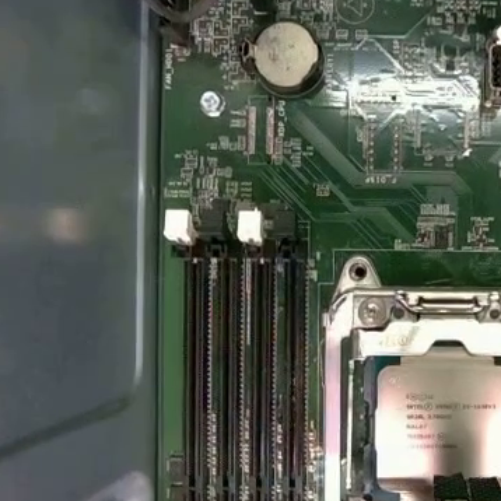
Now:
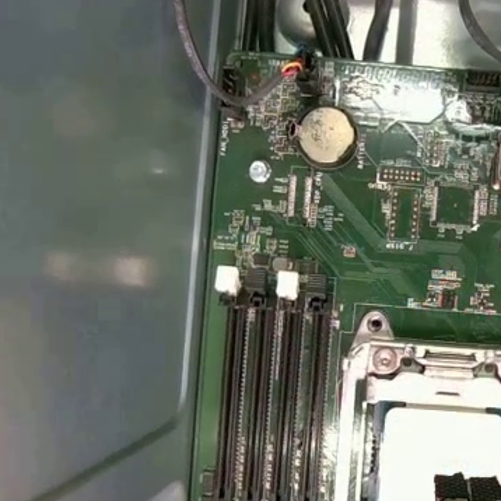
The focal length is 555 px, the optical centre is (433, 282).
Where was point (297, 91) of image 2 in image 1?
[250, 9]
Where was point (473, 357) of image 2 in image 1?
[475, 301]
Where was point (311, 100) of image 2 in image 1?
[266, 18]
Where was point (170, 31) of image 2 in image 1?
out of view
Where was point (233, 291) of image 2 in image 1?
[186, 239]
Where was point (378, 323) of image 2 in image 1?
[362, 271]
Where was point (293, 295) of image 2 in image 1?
[258, 240]
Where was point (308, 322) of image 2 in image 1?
[280, 275]
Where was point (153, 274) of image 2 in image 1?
[83, 218]
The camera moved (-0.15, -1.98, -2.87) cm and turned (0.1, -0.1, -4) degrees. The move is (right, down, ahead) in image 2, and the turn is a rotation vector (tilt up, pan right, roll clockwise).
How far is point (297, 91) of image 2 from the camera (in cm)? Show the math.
In image 1: (250, 9)
Lens distortion: small
With the camera's turn undone = (250, 9) rotated by (-0.1, 0.1, 4) degrees = (271, -2)
Shift in y = -2 − 91 = -93 px
Pixels from centre = -2 − 282 = -284 px
Depth = (focal length × move down − pixels from centre × move ahead) / shift = (555 × (-1.98) − (-284) × (-2.87)) / (-93) = (-1098.9 − 815.08) / (-93) = -1913.98 / (-93) = 20.6 cm
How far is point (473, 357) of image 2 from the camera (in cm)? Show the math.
In image 1: (475, 301)
Lens distortion: small
With the camera's turn undone = (475, 301) rotated by (-0.1, 0.1, 4) degrees = (475, 305)
Shift in y = 305 − 357 = -52 px
Pixels from centre = 305 − 282 = 23 px
Depth = (focal length × move down − pixels from centre × move ahead) / shift = (555 × (-1.98) − 23 × (-2.87)) / (-52) = (-1098.9 − (-66.01)) / (-52) = -1032.89 / (-52) = 19.9 cm
